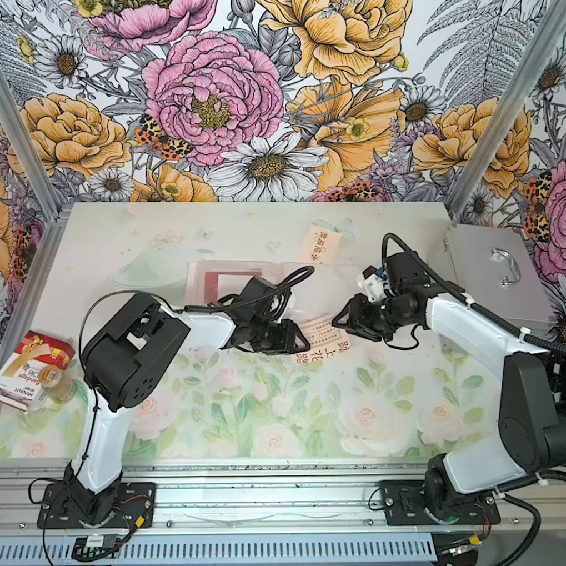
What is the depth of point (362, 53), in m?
0.936
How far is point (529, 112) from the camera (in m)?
0.967
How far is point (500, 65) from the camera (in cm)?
95.9
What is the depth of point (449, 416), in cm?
85.4
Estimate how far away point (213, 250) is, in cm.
114.6
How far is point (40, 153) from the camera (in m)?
1.133
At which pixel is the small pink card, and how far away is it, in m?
(319, 245), 1.155 m
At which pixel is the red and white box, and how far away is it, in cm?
(16, 384), 85.5 cm
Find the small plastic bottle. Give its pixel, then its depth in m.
(54, 385), 0.808 m
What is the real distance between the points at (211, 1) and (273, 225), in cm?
58.8
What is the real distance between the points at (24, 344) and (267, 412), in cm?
54.3
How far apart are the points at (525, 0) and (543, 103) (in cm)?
21.5
